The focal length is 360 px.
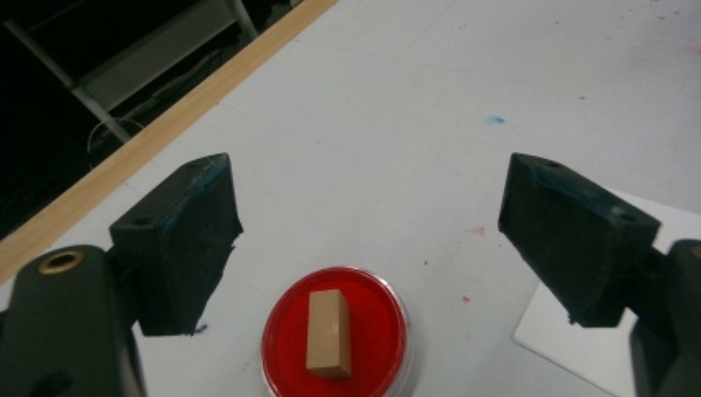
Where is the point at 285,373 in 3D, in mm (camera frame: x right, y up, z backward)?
(-32, -87, -177)

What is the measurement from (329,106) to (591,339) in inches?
9.91

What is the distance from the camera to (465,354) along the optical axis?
0.568 feet

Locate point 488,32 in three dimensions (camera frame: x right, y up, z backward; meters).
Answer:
(0.128, 0.152, -0.326)

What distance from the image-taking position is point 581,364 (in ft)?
0.518

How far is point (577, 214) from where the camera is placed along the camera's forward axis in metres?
0.078

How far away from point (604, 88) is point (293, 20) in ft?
1.244

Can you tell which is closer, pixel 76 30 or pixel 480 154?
pixel 480 154

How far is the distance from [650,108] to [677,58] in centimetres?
5.5

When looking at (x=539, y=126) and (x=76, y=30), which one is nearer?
(x=539, y=126)

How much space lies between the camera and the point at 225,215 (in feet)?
0.323

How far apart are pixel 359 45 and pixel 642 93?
0.245 m

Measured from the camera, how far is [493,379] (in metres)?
0.164

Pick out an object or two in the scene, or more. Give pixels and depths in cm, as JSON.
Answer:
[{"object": "small tan wooden stamp block", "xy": [328, 333], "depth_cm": 15.8}]

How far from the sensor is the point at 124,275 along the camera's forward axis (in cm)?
6.8

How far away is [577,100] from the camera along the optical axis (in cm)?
25.1

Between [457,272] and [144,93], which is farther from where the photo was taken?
[144,93]

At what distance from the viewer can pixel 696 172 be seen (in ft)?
0.643
